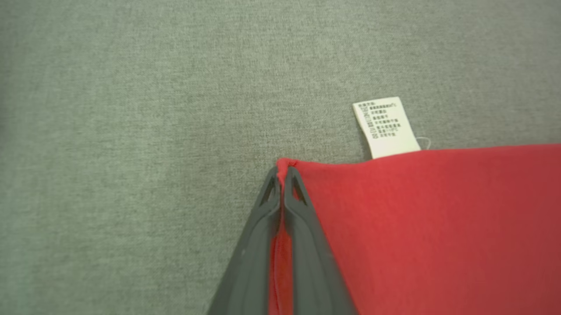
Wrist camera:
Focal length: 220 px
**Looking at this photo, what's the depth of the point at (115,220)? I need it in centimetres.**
9.1 centimetres

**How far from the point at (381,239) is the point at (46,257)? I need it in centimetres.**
14.6 centimetres

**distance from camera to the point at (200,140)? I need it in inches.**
3.9 inches

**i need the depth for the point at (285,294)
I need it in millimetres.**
85 millimetres

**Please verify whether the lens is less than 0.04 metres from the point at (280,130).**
No

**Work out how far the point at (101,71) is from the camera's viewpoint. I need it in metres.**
0.108 metres

